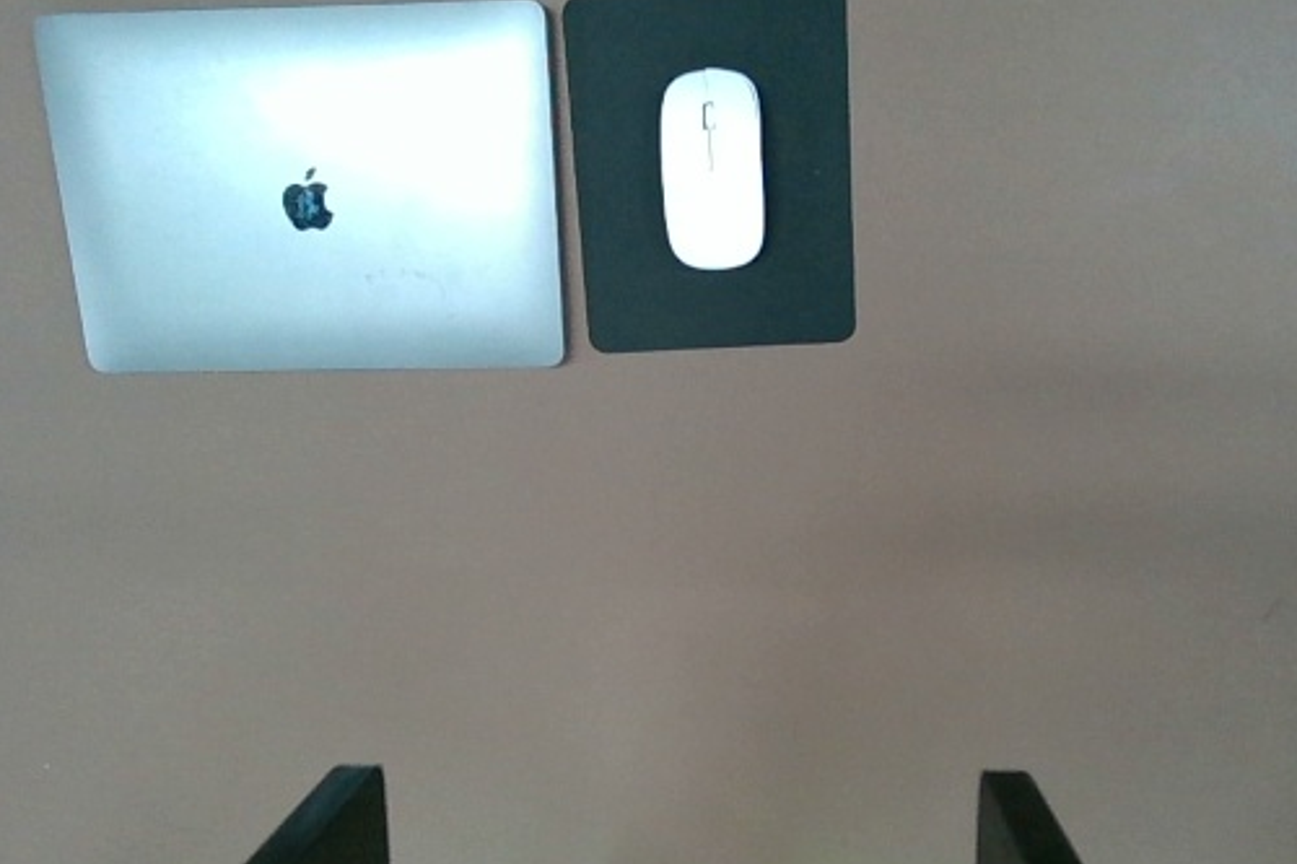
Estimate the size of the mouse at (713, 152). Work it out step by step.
Physical size ≈ 11.2 cm
Endpoints: (713, 68), (713, 268)
Apparent size = 268 − 68 = 200 px
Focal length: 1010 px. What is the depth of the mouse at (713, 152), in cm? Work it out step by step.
Depth = focal length × physical size / apparent size = 1010 × 11.2 / 200 = 56.6 cm
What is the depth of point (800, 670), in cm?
66.0
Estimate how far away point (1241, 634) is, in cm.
64.7
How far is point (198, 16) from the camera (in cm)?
57.8
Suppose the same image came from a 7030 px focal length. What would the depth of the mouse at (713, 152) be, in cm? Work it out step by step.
Depth = focal length × physical size / apparent size = 7030 × 11.2 / 200 = 393.7 cm
